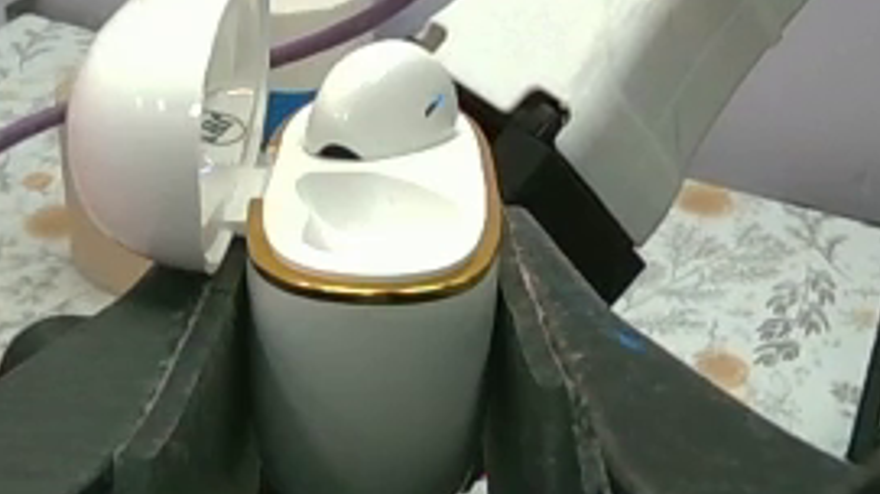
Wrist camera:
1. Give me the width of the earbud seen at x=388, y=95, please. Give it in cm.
approximately 1.5 cm
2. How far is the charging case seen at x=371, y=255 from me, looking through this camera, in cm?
approximately 10.8 cm
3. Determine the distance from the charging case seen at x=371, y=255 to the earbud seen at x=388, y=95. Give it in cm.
approximately 2.6 cm
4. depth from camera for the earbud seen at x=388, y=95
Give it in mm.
approximately 130 mm
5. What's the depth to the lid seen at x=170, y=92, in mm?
approximately 104 mm
